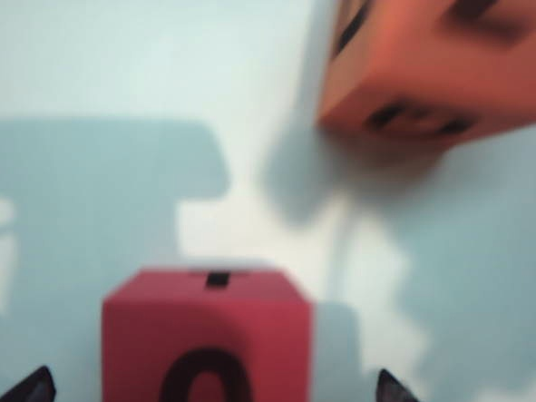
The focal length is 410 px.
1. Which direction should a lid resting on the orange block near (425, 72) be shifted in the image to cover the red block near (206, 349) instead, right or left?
left
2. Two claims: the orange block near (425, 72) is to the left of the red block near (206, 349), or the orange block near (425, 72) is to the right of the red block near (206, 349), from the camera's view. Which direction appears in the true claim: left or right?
right
